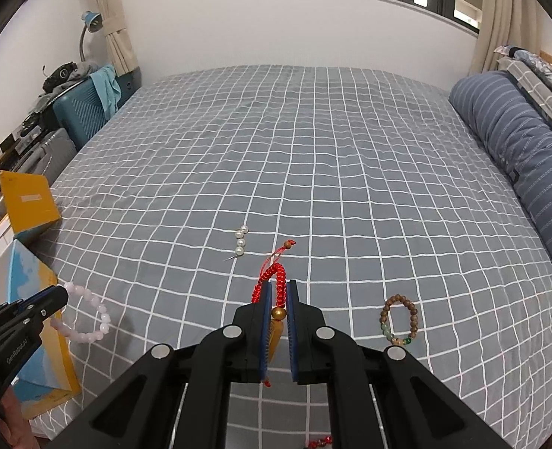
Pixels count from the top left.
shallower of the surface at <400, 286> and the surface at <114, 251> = surface at <400, 286>
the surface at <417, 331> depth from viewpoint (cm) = 21.6
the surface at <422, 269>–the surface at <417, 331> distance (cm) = 9.5
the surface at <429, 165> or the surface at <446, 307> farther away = surface at <429, 165>
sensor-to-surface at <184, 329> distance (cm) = 23.7
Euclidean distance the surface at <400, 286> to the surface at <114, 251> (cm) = 43.6
